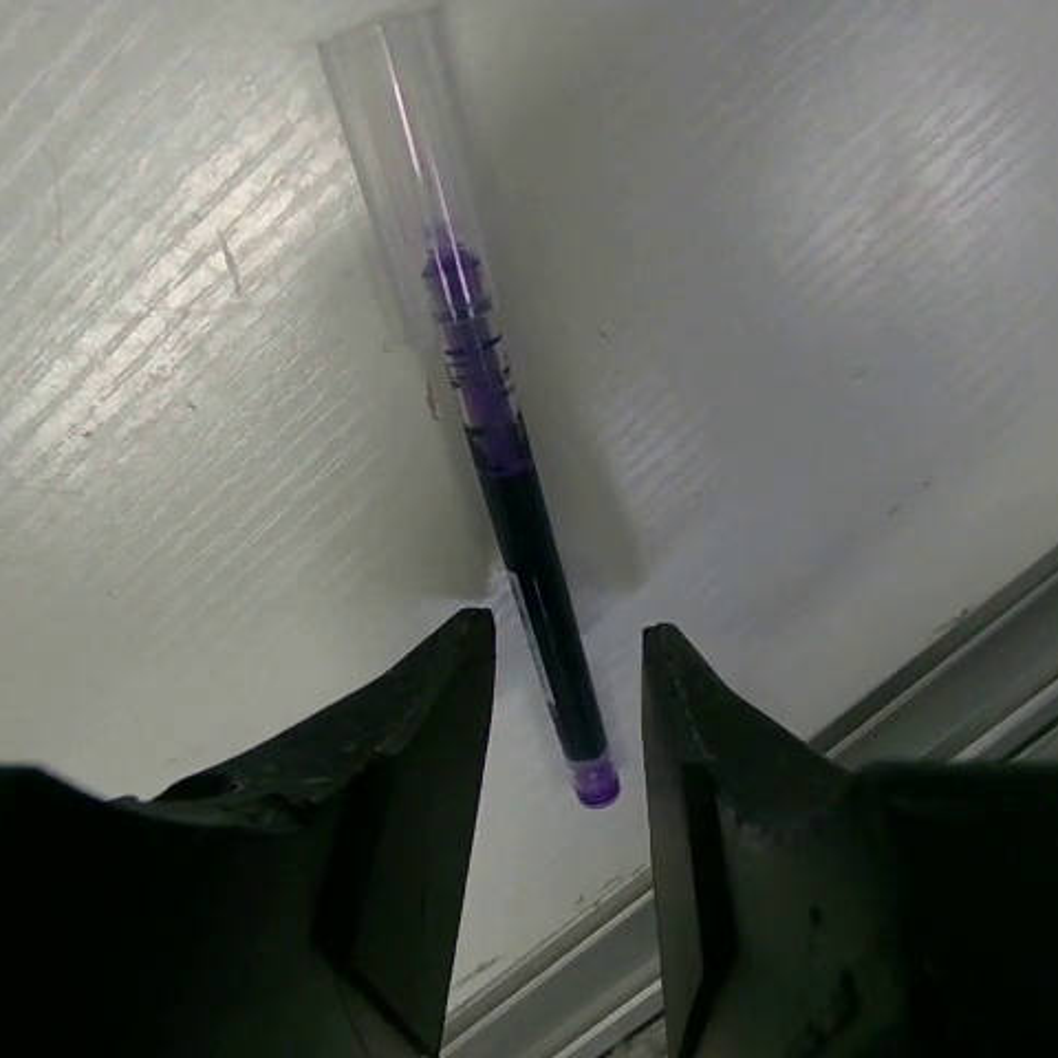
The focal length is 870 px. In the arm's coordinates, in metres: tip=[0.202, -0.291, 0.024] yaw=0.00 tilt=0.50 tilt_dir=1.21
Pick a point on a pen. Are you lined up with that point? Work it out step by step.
Pen: pixel (389, 78)
Going straight down, the gripper lands at: (557, 617)
Offset right in the picture ≈ -0.022 m
Offset up in the picture ≈ 0.085 m
Picture right, in the arm's axes = (cos(yaw), sin(yaw)) = (cos(0.00), sin(0.00)) = (1.000, 0.000)
Picture up, in the arm's axes = (-sin(yaw), cos(yaw)) = (0.000, 1.000)
Move = offset right × picture right + offset up × picture up = -0.022 × (1.000, 0.000) + 0.085 × (0.000, 1.000) = (-0.022, 0.085) m
New position = tip + move = (0.202, -0.291) + (-0.022, 0.085) = (0.180, -0.206) m
Length of the move = √((-0.022)² + 0.085²) = 0.088 m
Lined up (within 0.02 m)? 0.088 ≥ 0.02, so no
